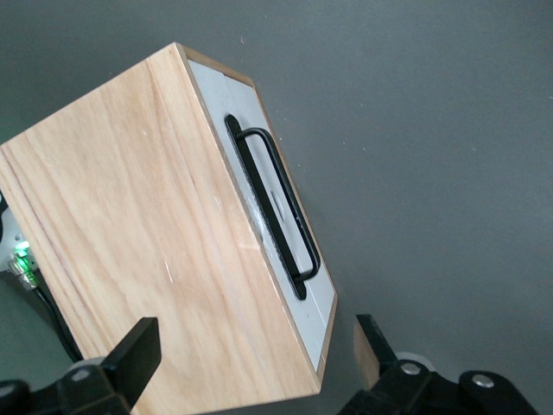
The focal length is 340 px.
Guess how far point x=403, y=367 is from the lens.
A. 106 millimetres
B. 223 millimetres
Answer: A.
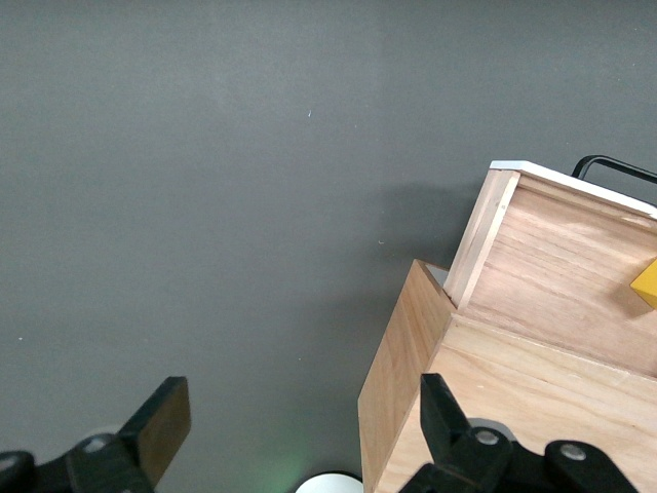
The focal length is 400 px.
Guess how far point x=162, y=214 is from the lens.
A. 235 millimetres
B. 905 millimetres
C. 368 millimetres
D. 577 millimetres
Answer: D.
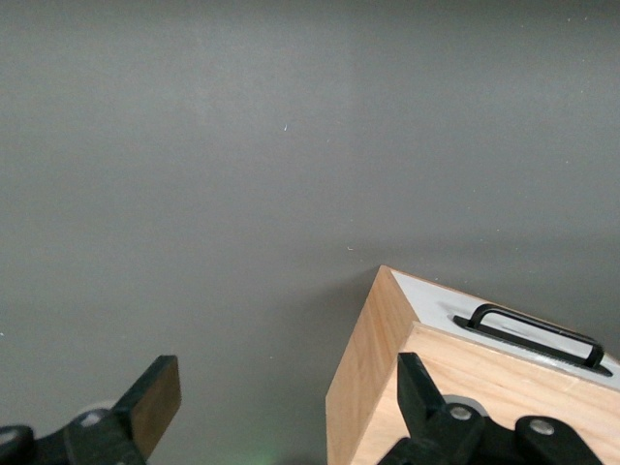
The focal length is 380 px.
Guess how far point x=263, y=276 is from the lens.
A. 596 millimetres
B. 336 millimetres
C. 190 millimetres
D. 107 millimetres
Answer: A.
